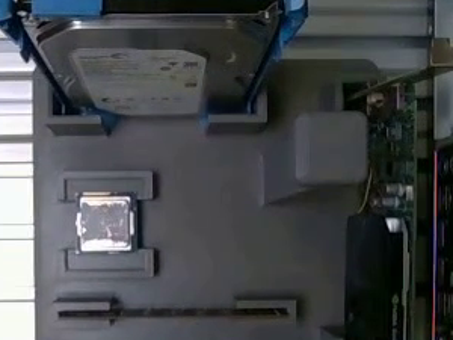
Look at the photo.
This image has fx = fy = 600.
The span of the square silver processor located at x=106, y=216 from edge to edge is 34 millimetres.
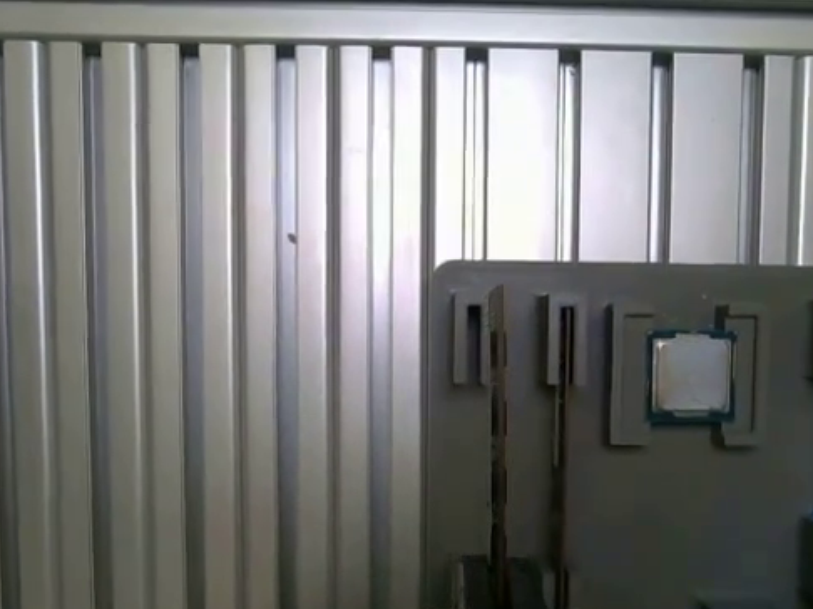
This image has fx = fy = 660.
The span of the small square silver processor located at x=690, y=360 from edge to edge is 33 millimetres.
